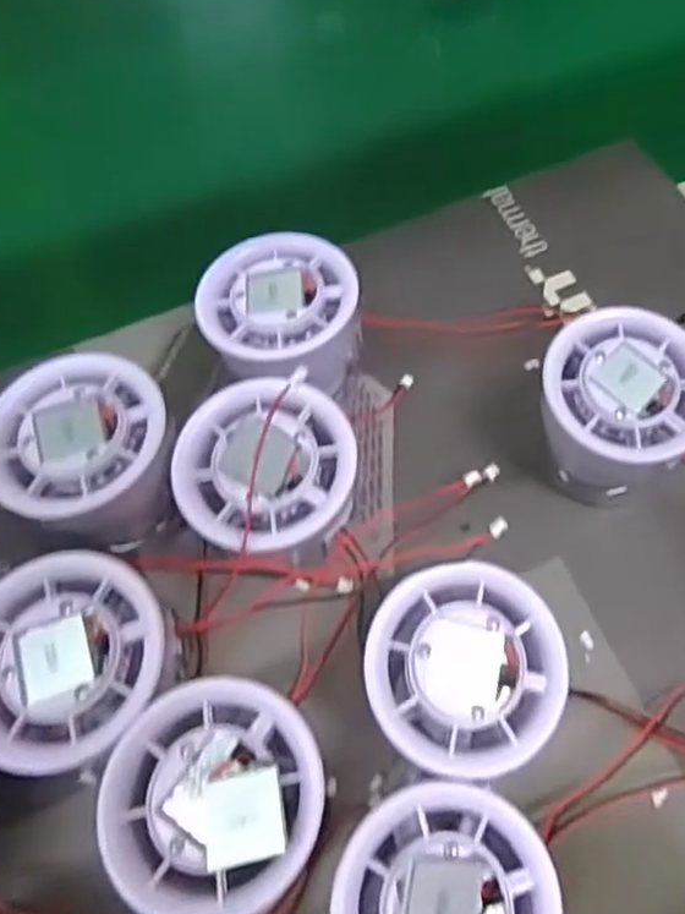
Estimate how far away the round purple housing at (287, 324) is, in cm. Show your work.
Opposite edges: (194, 315), (360, 315)
Actual size ≈ 6.5 cm
Size in the image = 360 - 194 = 166 px
Focal length ≈ 790 px
Distance from the camera = focal length * actual size / size in the image = 790 * 6.5 / 166 = 30.9 cm
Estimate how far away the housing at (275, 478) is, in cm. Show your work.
Opposite edges: (171, 466), (357, 466)
Actual size ≈ 6.5 cm
Size in the image = 357 - 171 = 186 px
Distance from the camera = focal length * actual size / size in the image = 790 * 6.5 / 186 = 27.6 cm
